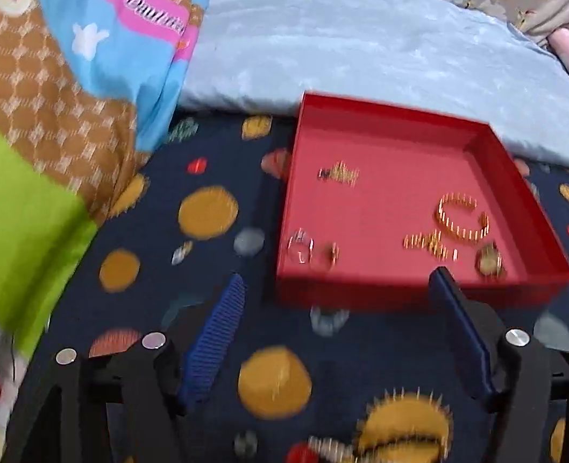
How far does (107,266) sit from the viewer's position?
0.812 ft

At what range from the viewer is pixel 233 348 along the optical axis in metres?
0.215

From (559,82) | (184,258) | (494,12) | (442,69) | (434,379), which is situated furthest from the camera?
(494,12)

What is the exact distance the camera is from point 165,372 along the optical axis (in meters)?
0.073

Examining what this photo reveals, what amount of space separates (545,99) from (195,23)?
2.361ft

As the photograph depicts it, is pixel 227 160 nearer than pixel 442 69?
Yes

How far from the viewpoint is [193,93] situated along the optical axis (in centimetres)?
37.0

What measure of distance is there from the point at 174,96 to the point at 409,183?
0.963 ft

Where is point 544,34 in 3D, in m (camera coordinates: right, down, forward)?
(0.921, -0.688, 0.752)

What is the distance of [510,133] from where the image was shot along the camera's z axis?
0.366 metres

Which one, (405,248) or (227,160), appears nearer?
(405,248)

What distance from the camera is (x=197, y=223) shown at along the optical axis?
28.4 cm

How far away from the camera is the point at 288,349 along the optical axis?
21.6cm

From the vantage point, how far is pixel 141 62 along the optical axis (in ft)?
1.103

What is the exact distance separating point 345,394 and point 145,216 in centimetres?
22.1

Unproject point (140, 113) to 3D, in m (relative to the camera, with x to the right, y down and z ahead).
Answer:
(-0.163, -0.122, 0.326)

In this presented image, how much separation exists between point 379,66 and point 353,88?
0.108 m
